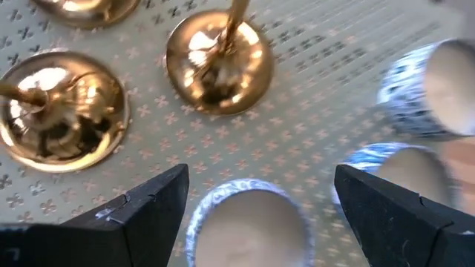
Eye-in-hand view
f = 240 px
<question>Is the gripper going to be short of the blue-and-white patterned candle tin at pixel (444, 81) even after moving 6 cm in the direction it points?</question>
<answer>yes</answer>
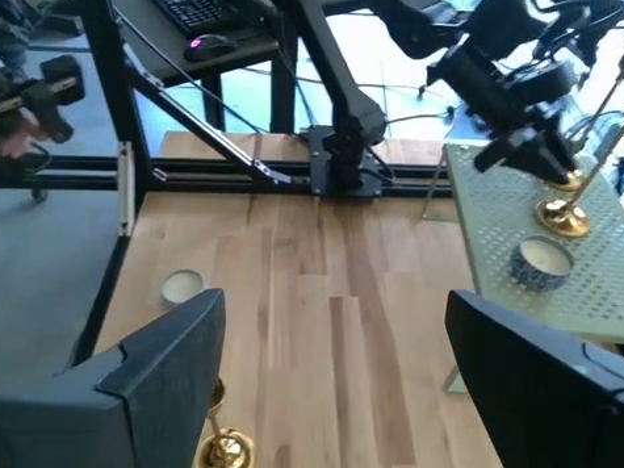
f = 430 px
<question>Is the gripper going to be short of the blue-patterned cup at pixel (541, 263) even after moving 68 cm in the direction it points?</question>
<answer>no</answer>
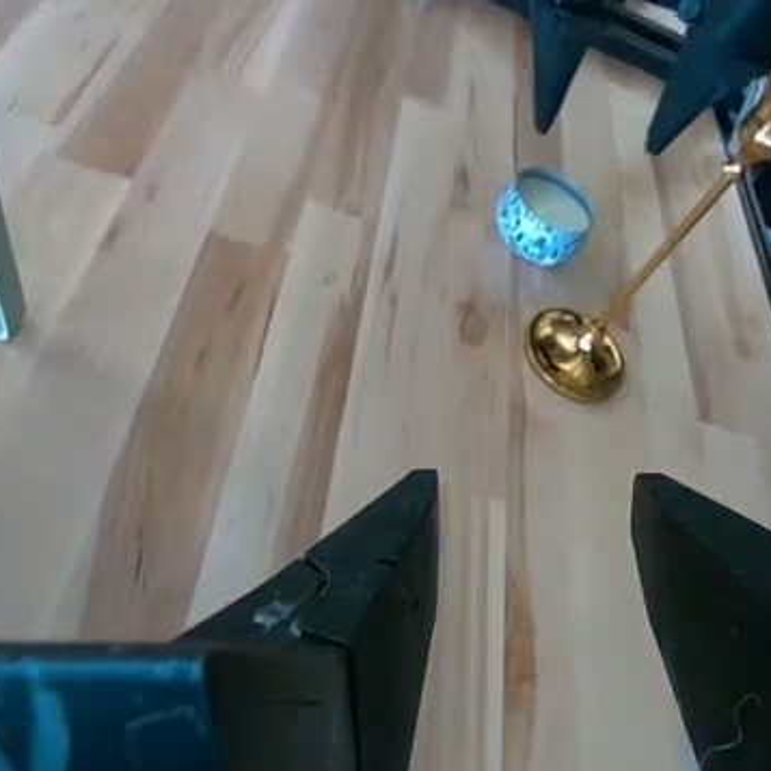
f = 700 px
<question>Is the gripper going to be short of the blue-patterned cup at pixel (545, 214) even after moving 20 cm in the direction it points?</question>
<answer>yes</answer>
